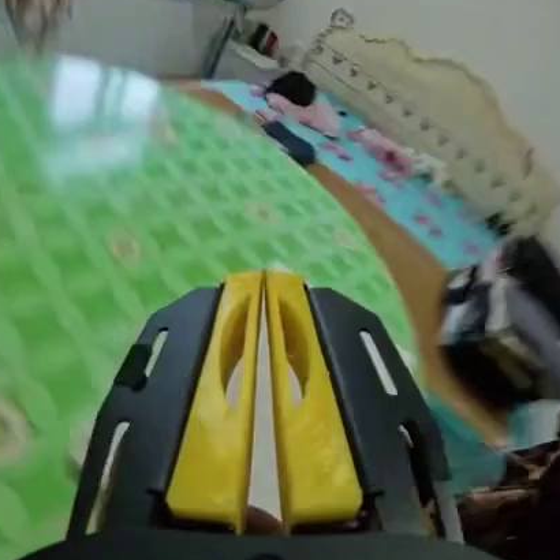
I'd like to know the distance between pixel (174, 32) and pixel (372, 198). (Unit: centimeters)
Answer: 183.5 cm.
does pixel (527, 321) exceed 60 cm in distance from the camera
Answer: Yes.
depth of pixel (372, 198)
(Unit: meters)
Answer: 1.723 m.
